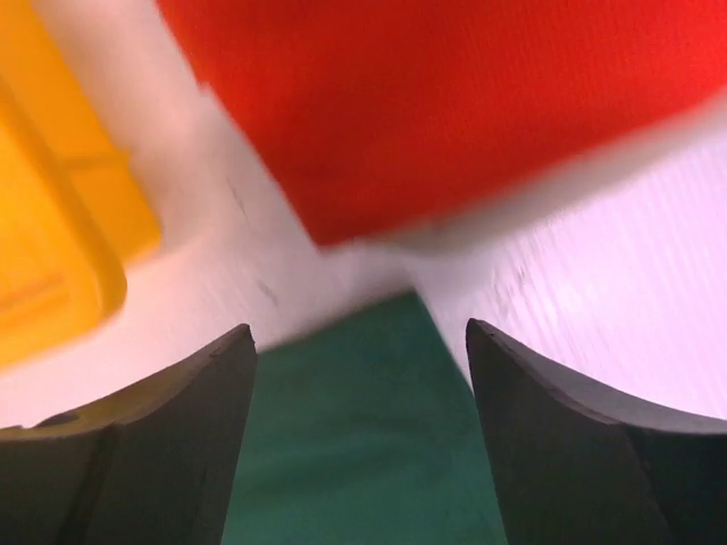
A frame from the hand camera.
Prompt: How far to the left or right of where the gripper is pointing is the green cloth at (352, 453), in centimetres?
Response: left: 0.5

Prompt: What distance is the green cloth at (352, 453) from the camera at, in centimetres?
Response: 21.4

